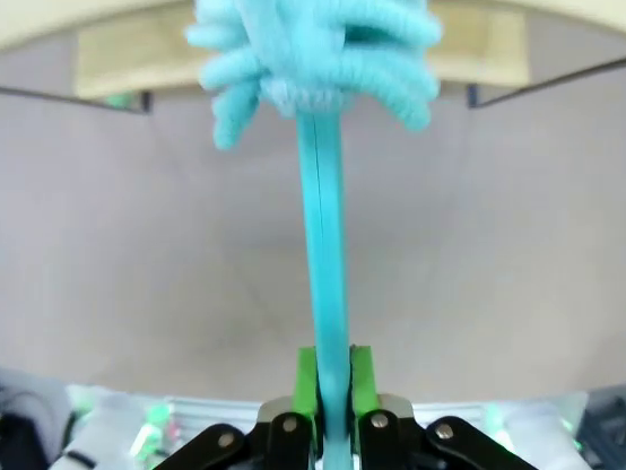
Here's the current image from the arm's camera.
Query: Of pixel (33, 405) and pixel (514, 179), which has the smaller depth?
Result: pixel (514, 179)
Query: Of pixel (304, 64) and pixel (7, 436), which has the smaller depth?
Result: pixel (304, 64)
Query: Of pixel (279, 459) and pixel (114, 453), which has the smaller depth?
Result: pixel (279, 459)
